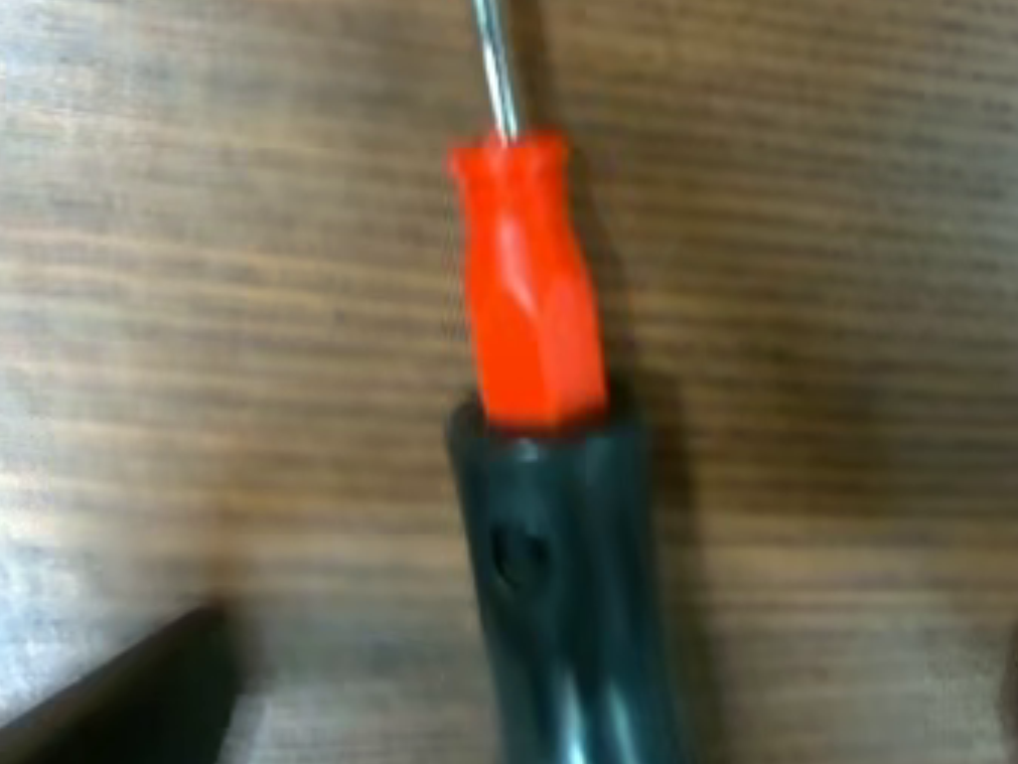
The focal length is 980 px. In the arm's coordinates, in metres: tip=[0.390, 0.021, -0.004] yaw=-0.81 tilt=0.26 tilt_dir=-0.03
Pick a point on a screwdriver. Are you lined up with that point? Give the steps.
Screwdriver: at (524, 306)
Where the gripper would land: (628, 655)
Gap right in the picture ≈ -0.009 m
Gap up in the picture ≈ 0.036 m
Picture right, in the arm's axes = (cos(yaw), sin(yaw)) = (cos(-0.81), sin(-0.81)) = (0.689, -0.724)
Picture up, in the arm's axes = (-sin(yaw), cos(yaw)) = (0.724, 0.689)
Move = gap right · picture right + gap up · picture up = -0.009 · (0.689, -0.724) + 0.036 · (0.724, 0.689) = (0.020, 0.031) m
New position = tip + move = (0.390, 0.021) + (0.020, 0.031) = (0.410, 0.052) m
Length of the move = √(0.020² + 0.031²) = 0.037 m
Lined up (within 0.02 m)? 0.037 ≥ 0.02, so no
